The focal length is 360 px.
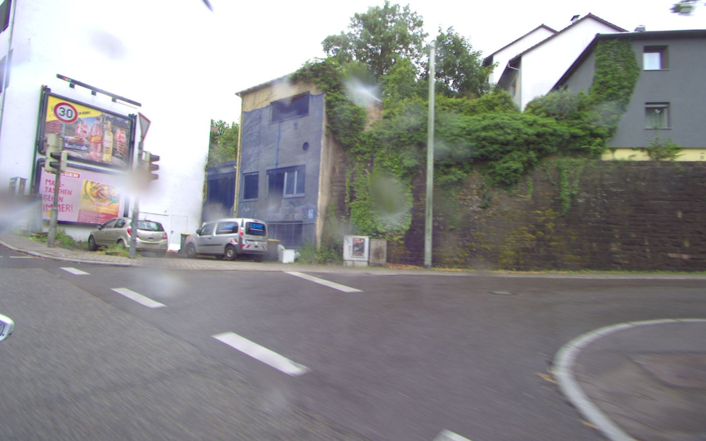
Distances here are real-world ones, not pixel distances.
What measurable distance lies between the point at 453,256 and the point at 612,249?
22.7 feet

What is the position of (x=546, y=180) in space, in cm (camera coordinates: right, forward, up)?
(917, 1731, 230)

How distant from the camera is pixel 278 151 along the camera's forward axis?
783 inches

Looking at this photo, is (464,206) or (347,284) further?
(464,206)

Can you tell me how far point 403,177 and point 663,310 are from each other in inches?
489

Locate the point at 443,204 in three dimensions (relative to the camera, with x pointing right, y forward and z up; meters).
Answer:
(4.34, 17.67, 1.21)

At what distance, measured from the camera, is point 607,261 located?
52.8 ft

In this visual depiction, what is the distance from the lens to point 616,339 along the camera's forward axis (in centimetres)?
524

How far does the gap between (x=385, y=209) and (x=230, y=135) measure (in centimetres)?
3091

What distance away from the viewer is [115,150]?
19.2 metres

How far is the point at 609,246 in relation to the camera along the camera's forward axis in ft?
53.2

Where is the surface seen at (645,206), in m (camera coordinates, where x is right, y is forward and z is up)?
(13.21, 16.46, 1.06)

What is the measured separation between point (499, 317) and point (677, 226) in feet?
49.5

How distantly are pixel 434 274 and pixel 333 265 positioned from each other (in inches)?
195

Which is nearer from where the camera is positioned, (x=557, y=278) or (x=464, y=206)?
(x=557, y=278)

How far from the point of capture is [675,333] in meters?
5.31

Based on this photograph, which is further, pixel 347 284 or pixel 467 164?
pixel 467 164

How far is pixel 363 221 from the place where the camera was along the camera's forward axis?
58.8ft

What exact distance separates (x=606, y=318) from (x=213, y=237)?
1423 centimetres

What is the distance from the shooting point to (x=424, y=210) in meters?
17.7

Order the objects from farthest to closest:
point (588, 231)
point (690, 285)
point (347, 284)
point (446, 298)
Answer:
point (588, 231)
point (690, 285)
point (347, 284)
point (446, 298)

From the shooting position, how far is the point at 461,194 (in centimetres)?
1765

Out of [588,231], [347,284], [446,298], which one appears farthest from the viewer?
[588,231]
